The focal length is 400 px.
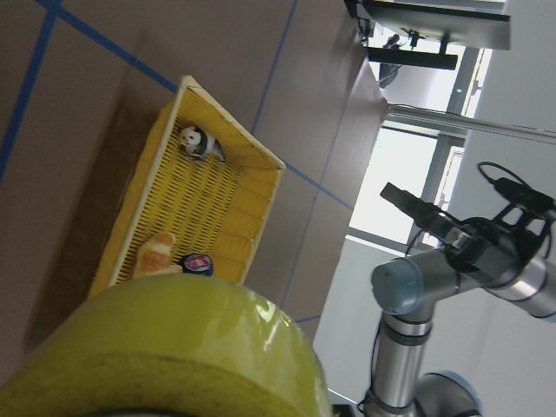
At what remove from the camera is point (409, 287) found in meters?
0.546

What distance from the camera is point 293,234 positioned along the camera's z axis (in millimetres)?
919

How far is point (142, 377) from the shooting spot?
94 mm

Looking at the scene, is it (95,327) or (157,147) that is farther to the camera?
(157,147)

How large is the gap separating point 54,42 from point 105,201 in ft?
0.588

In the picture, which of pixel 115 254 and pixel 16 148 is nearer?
pixel 16 148

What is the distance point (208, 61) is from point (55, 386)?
0.524 meters

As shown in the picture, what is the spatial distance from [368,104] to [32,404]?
1.083 metres

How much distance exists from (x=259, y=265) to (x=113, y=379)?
0.742m

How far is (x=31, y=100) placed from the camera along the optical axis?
1.251 ft

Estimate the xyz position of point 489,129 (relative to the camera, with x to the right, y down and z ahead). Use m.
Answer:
(0.731, -0.278, 1.393)

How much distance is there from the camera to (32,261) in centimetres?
42.7

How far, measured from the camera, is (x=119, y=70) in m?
0.450

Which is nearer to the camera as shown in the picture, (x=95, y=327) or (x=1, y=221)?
(x=95, y=327)

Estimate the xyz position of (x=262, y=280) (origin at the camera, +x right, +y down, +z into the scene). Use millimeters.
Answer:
(-33, 149, 859)

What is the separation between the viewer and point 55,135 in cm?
41.0

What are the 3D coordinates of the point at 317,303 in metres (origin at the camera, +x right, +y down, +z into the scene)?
(0.117, 0.277, 1.194)

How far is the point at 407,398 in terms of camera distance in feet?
2.021

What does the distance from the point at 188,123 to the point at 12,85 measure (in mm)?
217

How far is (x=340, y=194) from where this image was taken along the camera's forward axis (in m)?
1.091

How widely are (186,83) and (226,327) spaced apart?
39.2 cm

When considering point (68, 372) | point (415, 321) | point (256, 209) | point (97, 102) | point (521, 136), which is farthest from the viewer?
point (521, 136)

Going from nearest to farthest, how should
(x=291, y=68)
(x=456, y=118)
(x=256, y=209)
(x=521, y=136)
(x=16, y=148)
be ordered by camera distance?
(x=16, y=148)
(x=256, y=209)
(x=291, y=68)
(x=521, y=136)
(x=456, y=118)
